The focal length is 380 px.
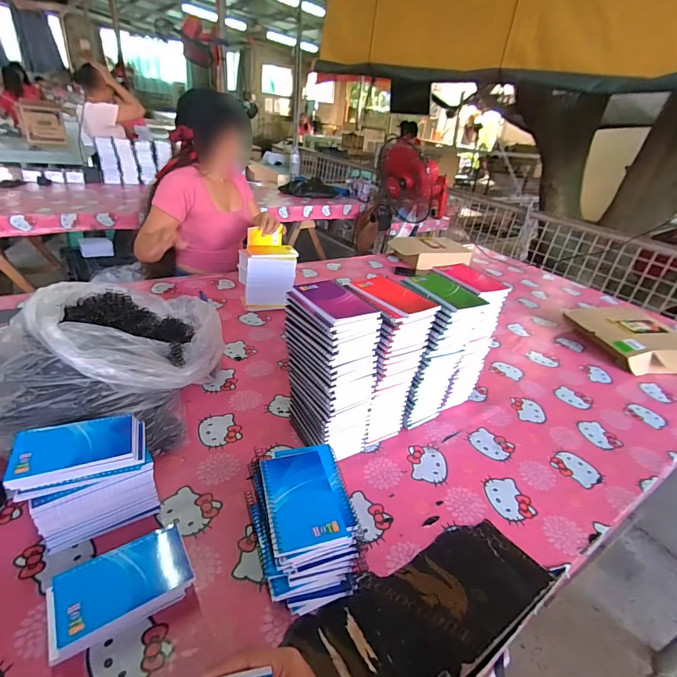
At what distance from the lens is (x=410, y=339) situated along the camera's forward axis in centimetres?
62.3

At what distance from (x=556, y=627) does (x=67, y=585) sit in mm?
1601

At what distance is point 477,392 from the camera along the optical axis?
2.975 ft

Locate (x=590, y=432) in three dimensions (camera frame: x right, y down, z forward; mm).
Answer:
(565, 210, 858)

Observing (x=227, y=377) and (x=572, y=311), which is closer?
(x=227, y=377)

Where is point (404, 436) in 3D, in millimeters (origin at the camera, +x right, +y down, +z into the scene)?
(131, 195, 762)

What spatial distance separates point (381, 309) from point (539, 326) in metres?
0.931

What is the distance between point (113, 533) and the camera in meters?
0.535

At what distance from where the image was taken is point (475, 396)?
904 millimetres

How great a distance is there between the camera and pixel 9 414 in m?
0.541

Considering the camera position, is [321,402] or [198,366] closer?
[321,402]

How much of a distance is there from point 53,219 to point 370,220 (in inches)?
73.82

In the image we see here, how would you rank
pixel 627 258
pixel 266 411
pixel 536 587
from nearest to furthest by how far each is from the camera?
pixel 536 587
pixel 266 411
pixel 627 258

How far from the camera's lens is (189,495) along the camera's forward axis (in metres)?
0.593

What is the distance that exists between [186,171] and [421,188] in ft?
4.206

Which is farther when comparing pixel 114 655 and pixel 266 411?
pixel 266 411

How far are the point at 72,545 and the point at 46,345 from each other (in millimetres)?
279

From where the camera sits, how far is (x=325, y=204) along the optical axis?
8.971 feet

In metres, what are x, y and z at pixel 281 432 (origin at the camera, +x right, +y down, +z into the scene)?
(-0.110, 0.179, 0.733)

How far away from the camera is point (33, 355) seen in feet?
1.811

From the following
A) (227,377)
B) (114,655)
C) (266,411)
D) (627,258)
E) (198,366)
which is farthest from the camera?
(627,258)

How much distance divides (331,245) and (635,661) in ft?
8.694

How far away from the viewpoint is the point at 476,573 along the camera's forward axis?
0.543 m
